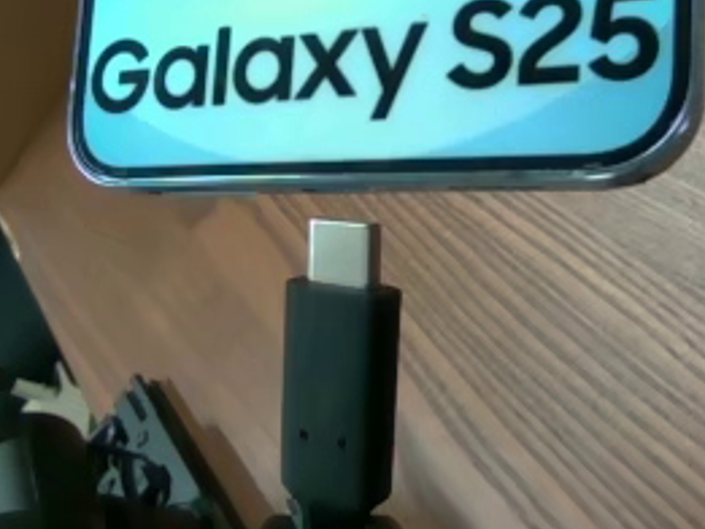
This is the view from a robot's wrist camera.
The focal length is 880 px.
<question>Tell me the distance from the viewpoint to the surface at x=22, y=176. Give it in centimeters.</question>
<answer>approximately 83.2 centimeters</answer>
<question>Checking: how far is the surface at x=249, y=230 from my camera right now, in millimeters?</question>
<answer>approximately 566 millimeters</answer>
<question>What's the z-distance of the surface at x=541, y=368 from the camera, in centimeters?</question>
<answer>approximately 39.1 centimeters</answer>
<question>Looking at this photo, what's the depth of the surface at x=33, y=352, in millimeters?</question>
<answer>approximately 1512 millimeters</answer>
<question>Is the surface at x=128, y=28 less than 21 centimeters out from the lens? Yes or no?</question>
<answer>yes</answer>
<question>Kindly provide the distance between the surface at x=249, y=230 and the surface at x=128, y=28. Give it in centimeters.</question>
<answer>approximately 46.8 centimeters</answer>
